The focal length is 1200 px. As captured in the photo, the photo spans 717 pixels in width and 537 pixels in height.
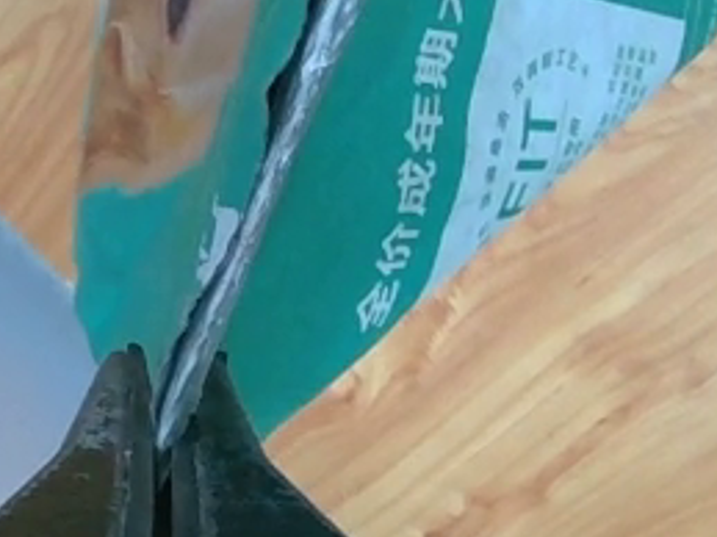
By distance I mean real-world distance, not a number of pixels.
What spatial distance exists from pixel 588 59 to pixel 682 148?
0.284m

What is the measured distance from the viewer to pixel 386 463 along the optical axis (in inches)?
21.41

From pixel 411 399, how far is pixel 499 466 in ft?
0.153

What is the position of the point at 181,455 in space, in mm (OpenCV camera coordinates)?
(-16, 17, 108)

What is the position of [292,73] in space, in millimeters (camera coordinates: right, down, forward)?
(-6, -17, 105)

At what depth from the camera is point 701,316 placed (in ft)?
1.573

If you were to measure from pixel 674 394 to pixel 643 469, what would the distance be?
3.6cm

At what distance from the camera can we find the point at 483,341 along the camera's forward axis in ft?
1.669

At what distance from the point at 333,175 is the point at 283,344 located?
21 millimetres

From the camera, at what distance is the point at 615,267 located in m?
0.481

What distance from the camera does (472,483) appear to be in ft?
1.755

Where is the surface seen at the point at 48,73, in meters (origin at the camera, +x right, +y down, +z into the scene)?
(-0.137, -0.086, 0.513)

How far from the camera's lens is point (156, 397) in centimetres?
12.4

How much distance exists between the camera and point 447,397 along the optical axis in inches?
20.55

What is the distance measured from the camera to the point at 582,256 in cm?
48.3

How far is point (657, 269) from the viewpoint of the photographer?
1.566ft
